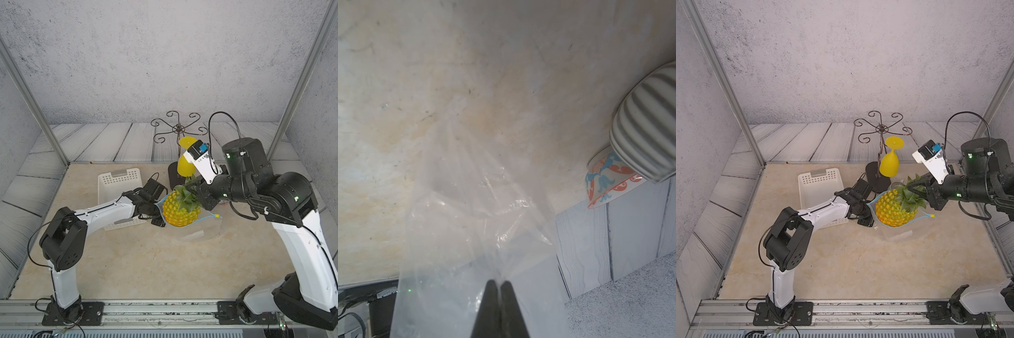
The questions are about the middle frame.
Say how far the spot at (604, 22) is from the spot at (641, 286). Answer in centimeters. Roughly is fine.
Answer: That's roughly 64cm.
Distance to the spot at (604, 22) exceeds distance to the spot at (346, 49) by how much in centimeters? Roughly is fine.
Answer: Around 4cm deeper.
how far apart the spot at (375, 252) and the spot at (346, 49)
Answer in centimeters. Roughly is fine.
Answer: Just about 23cm.
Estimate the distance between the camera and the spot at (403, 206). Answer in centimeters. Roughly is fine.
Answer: It's about 17cm away.
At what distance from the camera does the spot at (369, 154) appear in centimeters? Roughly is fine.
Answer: It's about 11cm away.
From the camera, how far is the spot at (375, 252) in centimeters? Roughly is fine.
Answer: 22cm.
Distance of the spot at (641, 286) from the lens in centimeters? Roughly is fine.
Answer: Roughly 53cm.
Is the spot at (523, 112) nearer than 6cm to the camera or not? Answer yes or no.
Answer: No
